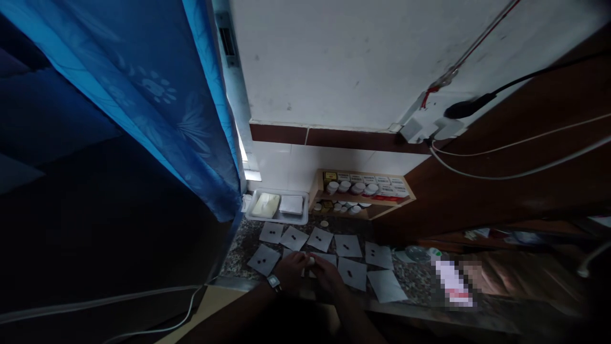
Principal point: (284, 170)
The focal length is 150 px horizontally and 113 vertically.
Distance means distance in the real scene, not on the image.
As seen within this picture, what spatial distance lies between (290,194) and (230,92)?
0.583 meters

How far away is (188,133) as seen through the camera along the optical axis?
0.310 metres

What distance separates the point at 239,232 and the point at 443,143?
803 mm

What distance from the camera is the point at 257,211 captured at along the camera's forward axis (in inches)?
25.87

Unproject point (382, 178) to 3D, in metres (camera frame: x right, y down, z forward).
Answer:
(0.339, 0.035, 0.522)

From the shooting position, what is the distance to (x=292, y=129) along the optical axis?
41.5 centimetres

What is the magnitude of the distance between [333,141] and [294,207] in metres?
0.449

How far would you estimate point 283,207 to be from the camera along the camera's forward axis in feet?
2.311

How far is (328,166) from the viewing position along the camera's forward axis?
0.547 meters

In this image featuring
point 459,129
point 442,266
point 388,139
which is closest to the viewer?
point 459,129

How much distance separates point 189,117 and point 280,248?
658 mm

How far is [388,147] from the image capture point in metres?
0.414

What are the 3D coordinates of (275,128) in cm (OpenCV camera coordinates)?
(-2.5, -15.6, 41.8)

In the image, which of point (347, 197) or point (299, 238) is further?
point (299, 238)

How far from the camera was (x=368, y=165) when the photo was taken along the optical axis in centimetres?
50.6

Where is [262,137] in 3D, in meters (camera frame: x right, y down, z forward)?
(-0.064, -0.131, 0.452)

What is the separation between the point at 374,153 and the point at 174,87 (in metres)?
0.507

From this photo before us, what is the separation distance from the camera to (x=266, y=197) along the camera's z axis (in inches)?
28.16

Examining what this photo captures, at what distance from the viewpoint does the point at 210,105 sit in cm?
30.2

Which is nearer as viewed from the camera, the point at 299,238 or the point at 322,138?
the point at 322,138

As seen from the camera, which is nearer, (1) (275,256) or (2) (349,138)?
(2) (349,138)

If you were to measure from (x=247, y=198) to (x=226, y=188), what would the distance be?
12.0cm

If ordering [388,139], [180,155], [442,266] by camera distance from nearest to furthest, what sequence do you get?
[388,139], [180,155], [442,266]
